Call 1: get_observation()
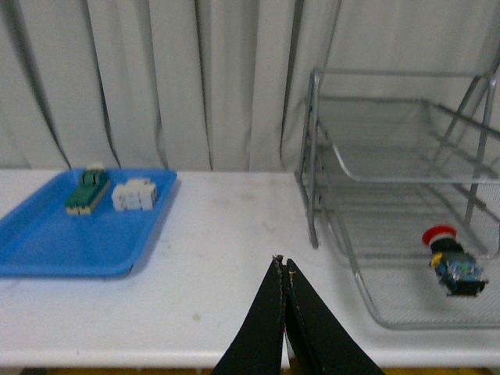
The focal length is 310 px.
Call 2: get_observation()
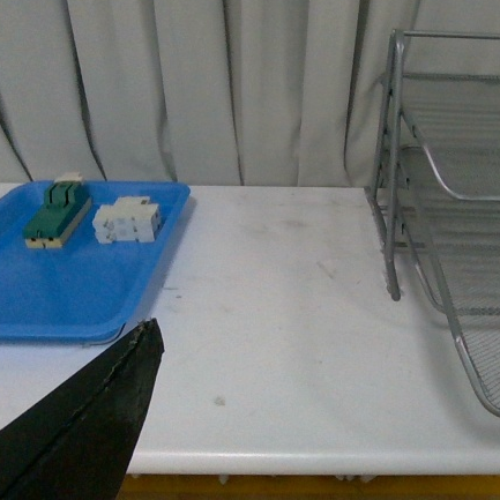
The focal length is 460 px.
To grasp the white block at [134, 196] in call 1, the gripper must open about 3.2 in.
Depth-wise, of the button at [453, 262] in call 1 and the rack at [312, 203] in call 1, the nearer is the button.
